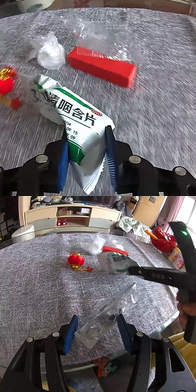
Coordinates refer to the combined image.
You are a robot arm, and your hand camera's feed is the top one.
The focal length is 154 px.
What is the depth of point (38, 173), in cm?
6.5
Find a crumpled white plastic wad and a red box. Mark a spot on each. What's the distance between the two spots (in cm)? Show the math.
Crumpled white plastic wad: at (50, 54), depth ≈ 17.4 cm
Red box: at (101, 66), depth ≈ 16.3 cm
Difference across the image ≈ 6.0 cm
Depth difference = 17.4 - 16.3 = 1.1 cm
Distance = sqrt(difference across the image^2 + depth difference^2) = sqrt(6.0^2 + 1.1^2) = 6.1 cm
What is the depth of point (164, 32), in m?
0.21
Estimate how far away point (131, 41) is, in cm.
20.7
